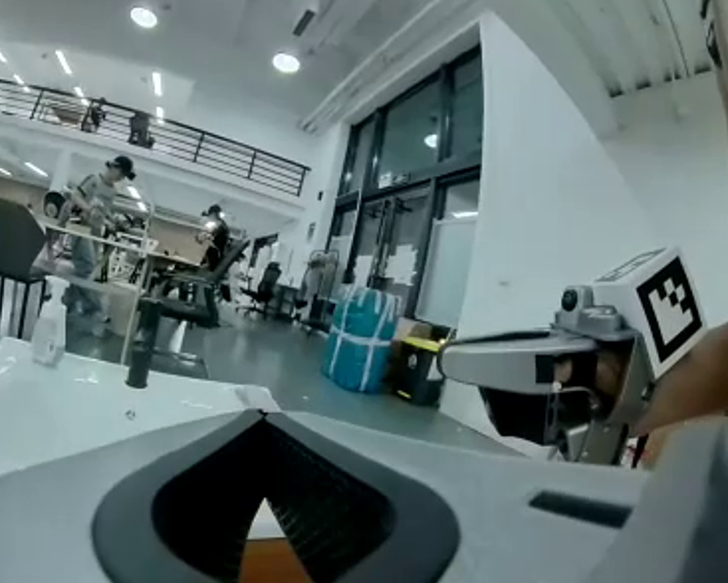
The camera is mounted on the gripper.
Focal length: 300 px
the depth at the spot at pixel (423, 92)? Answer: About 4.59 m
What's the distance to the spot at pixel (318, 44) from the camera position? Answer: About 4.58 m
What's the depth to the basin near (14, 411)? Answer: About 0.21 m
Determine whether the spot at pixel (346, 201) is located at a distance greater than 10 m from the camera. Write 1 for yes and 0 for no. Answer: 0
